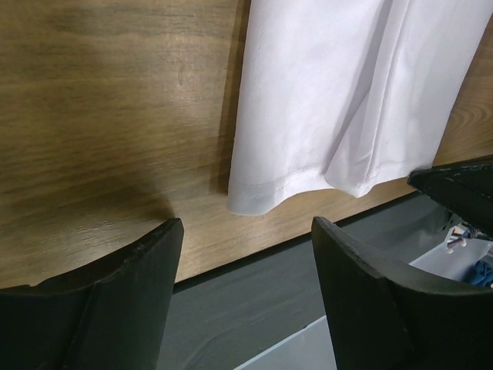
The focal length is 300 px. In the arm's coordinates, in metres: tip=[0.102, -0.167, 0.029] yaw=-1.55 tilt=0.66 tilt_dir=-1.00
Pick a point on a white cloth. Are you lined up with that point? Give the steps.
White cloth: at (351, 82)
Where the gripper would land if it went straight down: (229, 204)
Gap right in the image ≈ 0.085 m
Gap up in the image ≈ 0.051 m
Image right, in the arm's axes = (cos(yaw), sin(yaw)) = (cos(-1.55), sin(-1.55)) = (0.021, -1.000)
Image up, in the arm's axes = (-sin(yaw), cos(yaw)) = (1.000, 0.021)
Move = gap right × image right + gap up × image up = 0.085 × (0.021, -1.000) + 0.051 × (1.000, 0.021) = (0.053, -0.084) m
Target = tip + move = (0.102, -0.167) + (0.053, -0.084) = (0.155, -0.251) m
Distance to move = √(0.053² + (-0.084)²) = 0.099 m
Lined up (within 0.02 m)? 0.099 ≥ 0.02, so no
